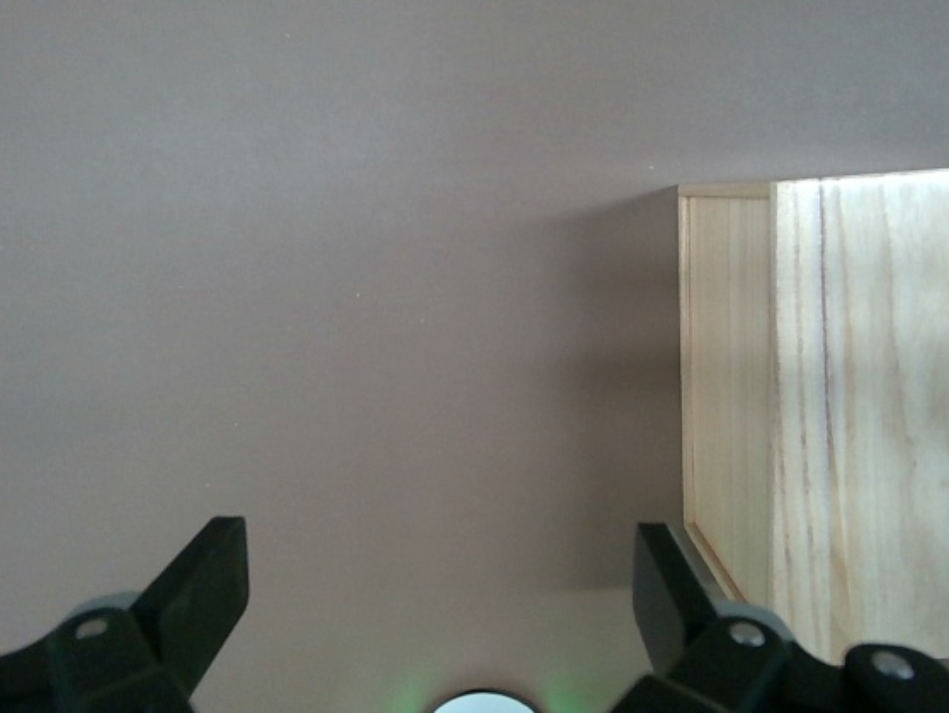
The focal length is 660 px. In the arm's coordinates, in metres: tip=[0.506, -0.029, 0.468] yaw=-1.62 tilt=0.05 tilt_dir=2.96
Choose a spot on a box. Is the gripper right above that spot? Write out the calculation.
Box: at (886, 407)
Where the gripper would land: (476, 310)
Error right in the image ≈ 0.274 m
Error up in the image ≈ -0.044 m
Image right, in the arm's axes = (cos(yaw), sin(yaw)) = (cos(-1.62), sin(-1.62)) = (-0.049, -0.999)
Image up, in the arm's axes = (-sin(yaw), cos(yaw)) = (0.999, -0.049)
Move = error right × image right + error up × image up = 0.274 × (-0.049, -0.999) + (-0.044) × (0.999, -0.049) = (-0.057, -0.272) m
Target = tip + move = (0.506, -0.029) + (-0.057, -0.272) = (0.449, -0.301) m
Length of the move = √((-0.057)² + (-0.272)²) = 0.278 m
Lined up (within 0.02 m)? 0.278 ≥ 0.02, so no
